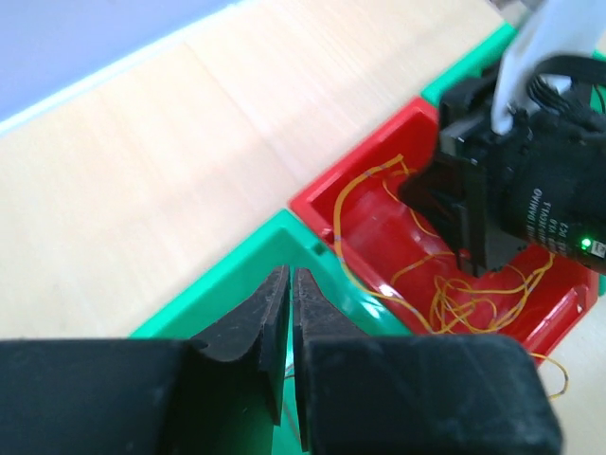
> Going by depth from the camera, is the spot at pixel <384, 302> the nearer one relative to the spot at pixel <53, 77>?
Yes
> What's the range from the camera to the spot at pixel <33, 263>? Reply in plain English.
The image puts the spot at pixel <33, 263> at a depth of 11.8 in.
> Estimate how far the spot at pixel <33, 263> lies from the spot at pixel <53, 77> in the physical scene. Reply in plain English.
The spot at pixel <53, 77> and the spot at pixel <33, 263> sit about 6.9 in from each other.
